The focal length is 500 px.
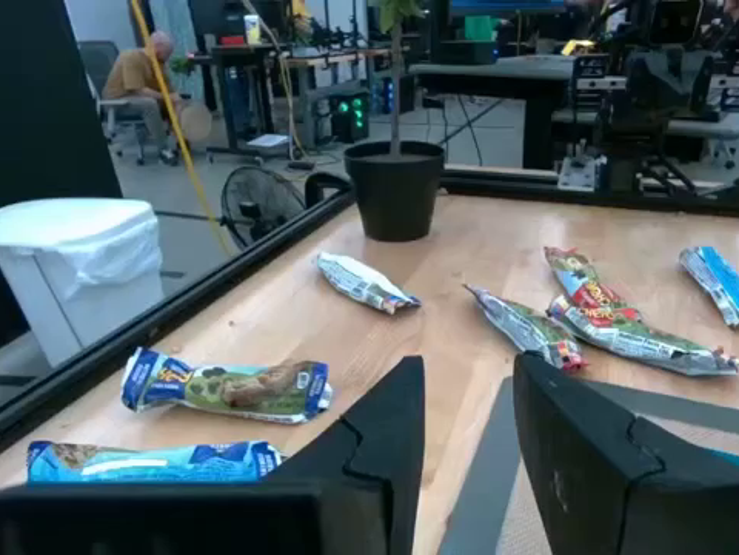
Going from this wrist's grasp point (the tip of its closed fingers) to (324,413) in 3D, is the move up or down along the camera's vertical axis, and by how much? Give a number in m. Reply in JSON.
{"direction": "down", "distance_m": 0.069}

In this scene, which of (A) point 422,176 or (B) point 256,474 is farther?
(A) point 422,176

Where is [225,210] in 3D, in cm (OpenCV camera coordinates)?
(-61.1, -28.8, 221.8)

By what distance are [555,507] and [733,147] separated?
1.026 metres

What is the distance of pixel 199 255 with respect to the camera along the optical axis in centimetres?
278.2

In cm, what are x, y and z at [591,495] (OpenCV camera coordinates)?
(3.1, 3.0, 6.5)

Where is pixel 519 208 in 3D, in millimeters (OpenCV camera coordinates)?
(208, -95, 674)

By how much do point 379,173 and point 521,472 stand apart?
1.160ft

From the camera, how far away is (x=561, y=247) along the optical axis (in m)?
0.548

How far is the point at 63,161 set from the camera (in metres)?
2.080

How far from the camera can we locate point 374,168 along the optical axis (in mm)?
537

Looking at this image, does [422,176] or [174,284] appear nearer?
[422,176]

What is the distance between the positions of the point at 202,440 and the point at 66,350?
154.0 cm

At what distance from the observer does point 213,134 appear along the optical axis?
16.149 ft

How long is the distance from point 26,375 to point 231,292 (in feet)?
5.721

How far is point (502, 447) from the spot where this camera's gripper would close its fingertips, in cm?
20.8

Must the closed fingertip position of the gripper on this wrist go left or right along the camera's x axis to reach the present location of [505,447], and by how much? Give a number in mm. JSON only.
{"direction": "right", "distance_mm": 60}

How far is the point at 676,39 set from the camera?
46.9cm

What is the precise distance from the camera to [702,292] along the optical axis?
43.7 cm

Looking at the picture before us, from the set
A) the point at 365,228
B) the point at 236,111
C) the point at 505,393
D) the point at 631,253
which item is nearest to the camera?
the point at 505,393

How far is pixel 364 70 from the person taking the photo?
5629 mm

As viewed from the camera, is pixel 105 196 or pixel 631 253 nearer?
pixel 631 253

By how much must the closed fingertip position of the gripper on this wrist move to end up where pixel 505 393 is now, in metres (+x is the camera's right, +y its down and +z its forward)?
(0.072, 0.059, 0.225)

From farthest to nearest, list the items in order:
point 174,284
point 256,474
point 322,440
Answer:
point 174,284, point 256,474, point 322,440

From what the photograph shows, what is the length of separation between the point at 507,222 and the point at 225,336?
1.238ft

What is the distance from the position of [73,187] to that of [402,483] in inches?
94.71

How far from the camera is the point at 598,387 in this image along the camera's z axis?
1.087 feet
